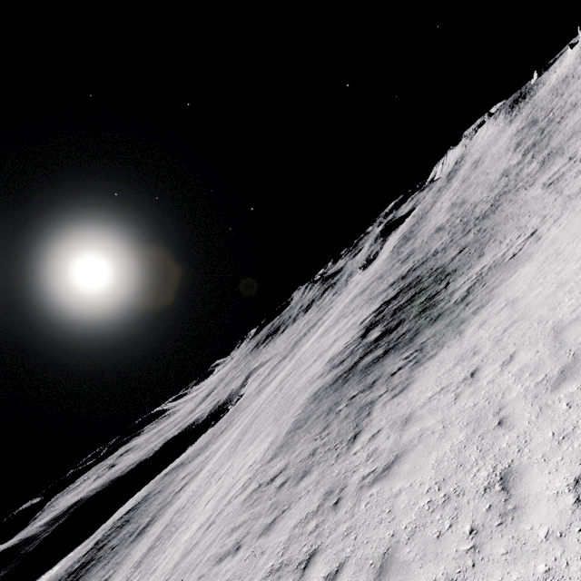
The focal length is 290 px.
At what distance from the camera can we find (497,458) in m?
4.51

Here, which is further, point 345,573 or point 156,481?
point 156,481

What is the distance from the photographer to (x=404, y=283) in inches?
1245

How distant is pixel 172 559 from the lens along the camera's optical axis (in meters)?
15.4

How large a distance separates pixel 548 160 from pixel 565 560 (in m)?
42.0

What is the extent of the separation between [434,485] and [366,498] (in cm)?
182

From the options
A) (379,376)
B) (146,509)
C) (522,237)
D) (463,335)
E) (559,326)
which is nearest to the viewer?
(559,326)

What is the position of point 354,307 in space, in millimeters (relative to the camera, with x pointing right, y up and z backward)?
(9432, -2475, -42812)

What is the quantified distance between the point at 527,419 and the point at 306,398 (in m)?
14.6

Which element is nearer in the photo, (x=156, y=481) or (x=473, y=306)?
(x=473, y=306)

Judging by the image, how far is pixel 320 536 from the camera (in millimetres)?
6188

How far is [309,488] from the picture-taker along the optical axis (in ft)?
27.9

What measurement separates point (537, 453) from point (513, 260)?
1453 cm

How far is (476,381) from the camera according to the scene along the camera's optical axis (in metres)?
7.28

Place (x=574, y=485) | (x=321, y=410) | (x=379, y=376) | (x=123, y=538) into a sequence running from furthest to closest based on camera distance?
(x=123, y=538)
(x=321, y=410)
(x=379, y=376)
(x=574, y=485)

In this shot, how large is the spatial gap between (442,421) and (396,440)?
138 cm

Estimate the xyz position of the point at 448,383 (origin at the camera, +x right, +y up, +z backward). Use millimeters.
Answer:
(4512, -2650, -8273)

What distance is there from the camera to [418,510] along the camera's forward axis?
188 inches

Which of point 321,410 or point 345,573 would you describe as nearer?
point 345,573

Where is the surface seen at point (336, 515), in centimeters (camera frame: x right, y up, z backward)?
(102, -500, -646)

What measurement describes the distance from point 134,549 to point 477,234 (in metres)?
52.3

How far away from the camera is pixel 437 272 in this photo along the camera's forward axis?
26.2 metres

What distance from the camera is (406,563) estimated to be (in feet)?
13.3
